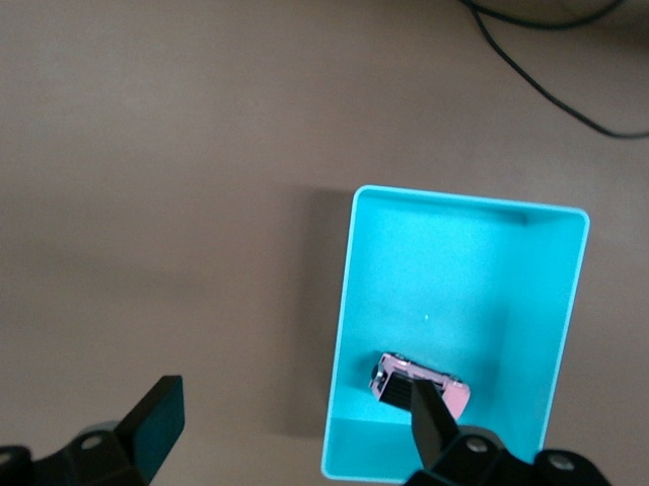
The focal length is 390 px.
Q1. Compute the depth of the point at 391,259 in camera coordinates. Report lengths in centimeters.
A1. 49.4 centimeters.

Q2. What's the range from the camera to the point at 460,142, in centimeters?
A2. 47.7 centimeters from the camera.

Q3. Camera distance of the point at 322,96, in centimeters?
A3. 46.4 centimeters or so.

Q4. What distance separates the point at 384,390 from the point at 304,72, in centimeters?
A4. Around 38.8 centimeters, point to point.

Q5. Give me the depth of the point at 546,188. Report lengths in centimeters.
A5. Maybe 48.9 centimeters.

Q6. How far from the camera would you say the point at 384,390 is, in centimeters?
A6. 46.7 centimeters, roughly.

